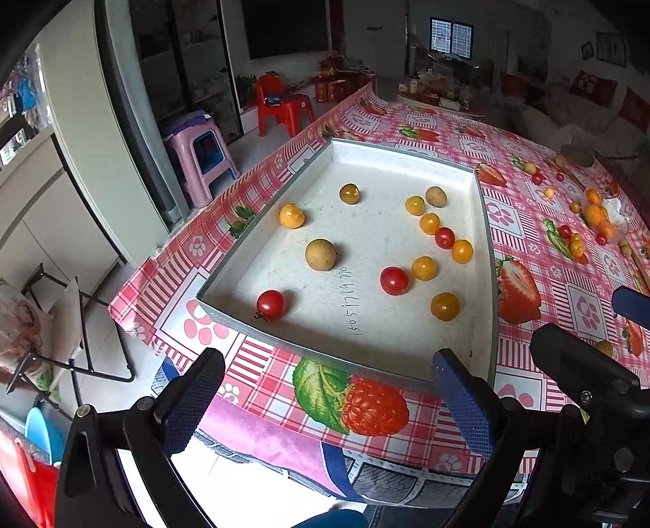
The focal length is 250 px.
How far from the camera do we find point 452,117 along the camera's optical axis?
558 millimetres

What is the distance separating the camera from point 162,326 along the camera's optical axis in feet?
0.564

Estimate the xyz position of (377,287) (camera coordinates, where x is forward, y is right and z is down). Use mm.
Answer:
(204, 43, 19)

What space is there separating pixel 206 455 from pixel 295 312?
67.3 centimetres

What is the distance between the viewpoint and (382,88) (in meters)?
3.300

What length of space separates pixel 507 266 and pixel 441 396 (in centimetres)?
19.9

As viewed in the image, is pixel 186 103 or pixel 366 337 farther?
pixel 186 103

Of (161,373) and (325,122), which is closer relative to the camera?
(161,373)

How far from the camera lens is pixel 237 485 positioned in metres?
0.448

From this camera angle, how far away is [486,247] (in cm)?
19.7

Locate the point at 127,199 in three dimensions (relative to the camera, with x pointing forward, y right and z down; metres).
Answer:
(0.873, -0.900, -0.307)

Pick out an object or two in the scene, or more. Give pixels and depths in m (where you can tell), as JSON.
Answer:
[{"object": "white speckled floor", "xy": [222, 490]}, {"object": "red plastic chair", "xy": [284, 106], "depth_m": 1.683}, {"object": "lilac plastic stool", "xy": [200, 155], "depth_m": 1.270}, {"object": "round tan-brown fruit", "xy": [321, 255], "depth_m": 0.199}]

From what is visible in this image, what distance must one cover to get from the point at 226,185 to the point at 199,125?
427mm

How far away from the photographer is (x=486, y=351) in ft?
0.459

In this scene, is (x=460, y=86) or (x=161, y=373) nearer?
(x=161, y=373)

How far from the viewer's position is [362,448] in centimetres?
12.4

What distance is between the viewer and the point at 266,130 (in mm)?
1987

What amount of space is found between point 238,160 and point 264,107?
56.3 cm
